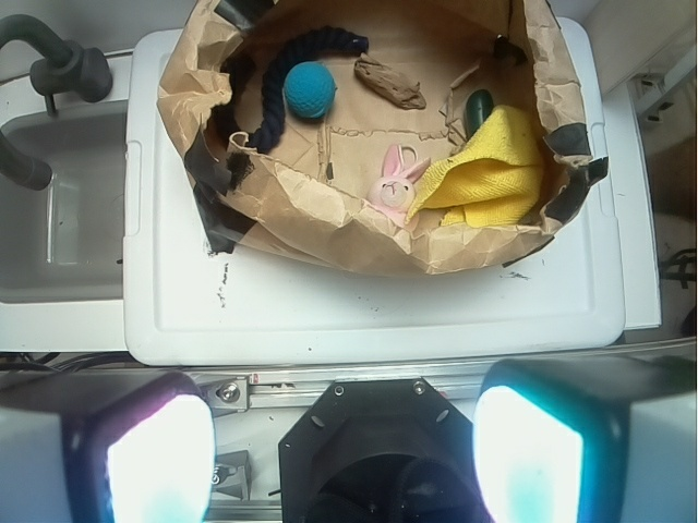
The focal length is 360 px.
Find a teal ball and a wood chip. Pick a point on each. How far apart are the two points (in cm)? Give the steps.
Teal ball: at (310, 87), depth: about 26.9 cm
Wood chip: at (389, 83), depth: about 29.2 cm
Offset in the image plane: about 6.6 cm
Depth offset = 29.2 - 26.9 = 2.3 cm
Total distance = sqrt(offset in the image plane^2 + depth offset^2) = sqrt(6.6^2 + 2.3^2) = 7.0 cm
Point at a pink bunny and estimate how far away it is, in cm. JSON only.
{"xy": [394, 185], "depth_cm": 26.4}
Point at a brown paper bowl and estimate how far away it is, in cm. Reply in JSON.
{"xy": [328, 224], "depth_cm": 18.2}
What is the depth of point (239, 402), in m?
0.290
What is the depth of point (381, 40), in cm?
30.4
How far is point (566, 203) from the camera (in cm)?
18.0
